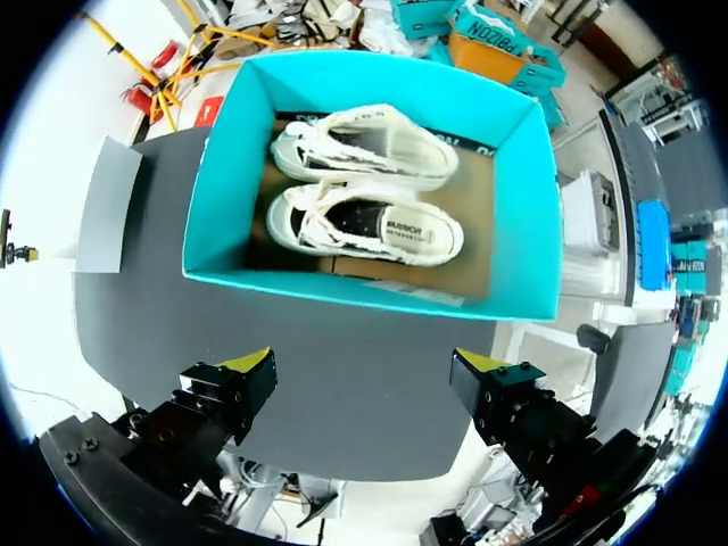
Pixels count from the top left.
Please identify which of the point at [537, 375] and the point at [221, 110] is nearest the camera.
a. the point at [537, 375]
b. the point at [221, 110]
a
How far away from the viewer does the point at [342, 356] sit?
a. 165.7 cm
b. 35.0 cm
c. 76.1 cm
b
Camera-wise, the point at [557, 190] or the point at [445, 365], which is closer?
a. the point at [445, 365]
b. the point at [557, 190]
b
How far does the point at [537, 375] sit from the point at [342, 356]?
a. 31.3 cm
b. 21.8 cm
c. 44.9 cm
a
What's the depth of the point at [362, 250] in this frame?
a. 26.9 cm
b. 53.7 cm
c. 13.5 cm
a
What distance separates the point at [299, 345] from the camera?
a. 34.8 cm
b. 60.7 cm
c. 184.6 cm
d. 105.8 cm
a
